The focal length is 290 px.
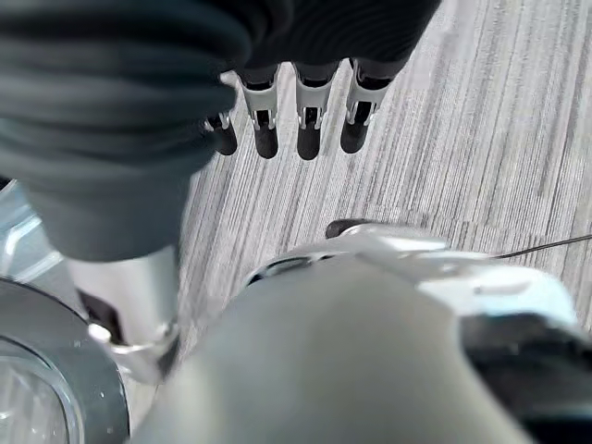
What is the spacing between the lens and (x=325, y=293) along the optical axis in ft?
0.532

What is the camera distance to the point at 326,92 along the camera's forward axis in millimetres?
147

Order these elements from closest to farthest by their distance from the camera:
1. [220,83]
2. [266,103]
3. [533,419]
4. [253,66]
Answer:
1. [220,83]
2. [253,66]
3. [533,419]
4. [266,103]

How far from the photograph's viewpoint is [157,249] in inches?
2.44

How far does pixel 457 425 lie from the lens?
9.8 centimetres

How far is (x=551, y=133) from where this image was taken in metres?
0.516

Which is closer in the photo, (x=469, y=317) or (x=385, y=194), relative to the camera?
(x=469, y=317)

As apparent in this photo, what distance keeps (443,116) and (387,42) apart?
0.578 metres

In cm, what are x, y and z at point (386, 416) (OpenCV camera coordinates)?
(3.7, 6.4, 10.3)

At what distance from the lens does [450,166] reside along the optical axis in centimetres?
55.0

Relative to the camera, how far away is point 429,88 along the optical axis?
22.44 inches

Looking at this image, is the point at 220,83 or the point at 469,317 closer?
the point at 220,83

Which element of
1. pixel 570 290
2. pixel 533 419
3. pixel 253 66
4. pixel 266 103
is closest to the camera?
pixel 253 66

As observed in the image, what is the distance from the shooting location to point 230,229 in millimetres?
647

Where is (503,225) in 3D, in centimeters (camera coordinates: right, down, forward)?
(39.8, -1.9, 52.5)

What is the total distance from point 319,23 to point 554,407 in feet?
0.473

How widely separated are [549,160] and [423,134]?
0.713ft

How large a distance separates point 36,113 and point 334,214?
570 mm

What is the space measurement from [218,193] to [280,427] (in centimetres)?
59.9

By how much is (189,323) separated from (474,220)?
0.616 m

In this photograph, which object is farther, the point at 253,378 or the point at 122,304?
the point at 253,378

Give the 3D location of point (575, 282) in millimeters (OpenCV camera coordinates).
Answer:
(510, 81, 501)

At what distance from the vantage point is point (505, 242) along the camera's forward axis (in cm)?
52.2
